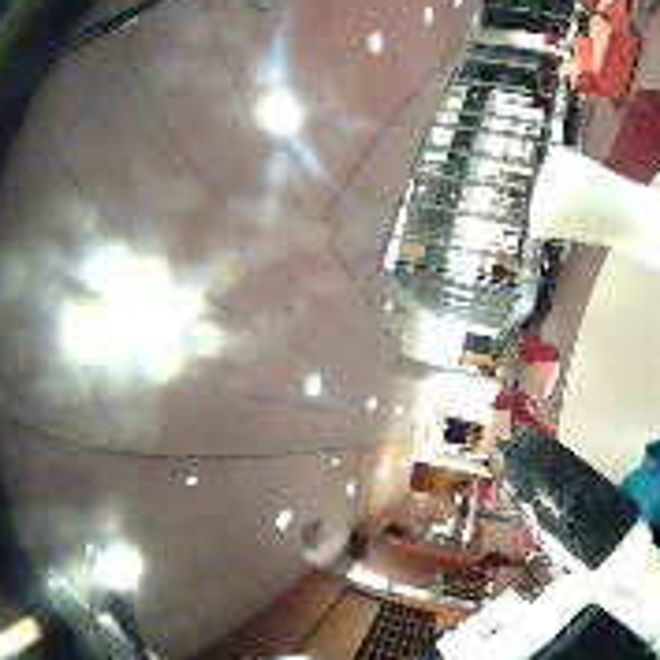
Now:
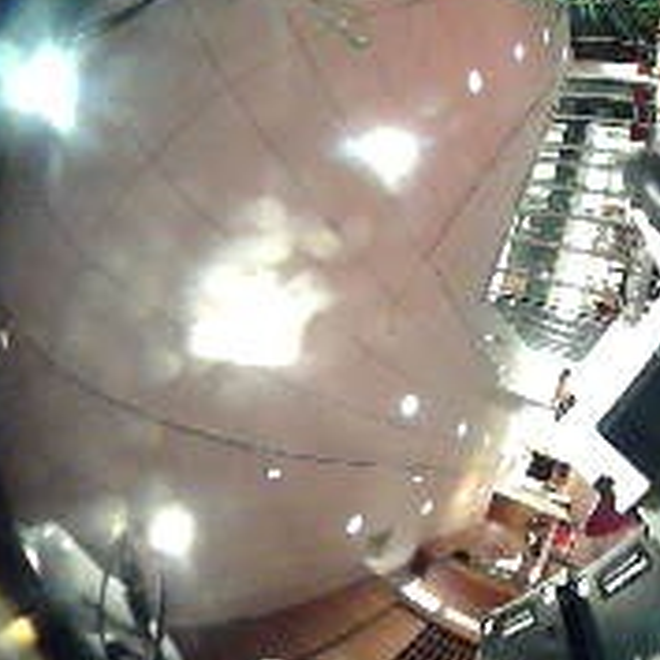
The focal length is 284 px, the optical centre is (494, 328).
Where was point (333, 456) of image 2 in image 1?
[246, 452]
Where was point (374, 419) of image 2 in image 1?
[284, 406]
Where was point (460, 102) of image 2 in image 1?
[360, 69]
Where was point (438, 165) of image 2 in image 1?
[334, 136]
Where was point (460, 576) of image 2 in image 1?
[399, 550]
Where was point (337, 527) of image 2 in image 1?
[268, 526]
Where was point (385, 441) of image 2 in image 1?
[298, 428]
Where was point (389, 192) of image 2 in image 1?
[277, 159]
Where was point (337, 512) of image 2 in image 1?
[265, 511]
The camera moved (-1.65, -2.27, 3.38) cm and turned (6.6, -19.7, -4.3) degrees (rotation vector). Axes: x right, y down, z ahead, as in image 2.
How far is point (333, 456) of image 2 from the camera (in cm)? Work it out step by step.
In image 1: (246, 452)
Lens distortion: too large to triangulate
Depth by eye: about 248.7 cm
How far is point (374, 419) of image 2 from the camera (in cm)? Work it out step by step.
In image 1: (284, 406)
Lens distortion: too large to triangulate
Depth by eye: about 293.8 cm
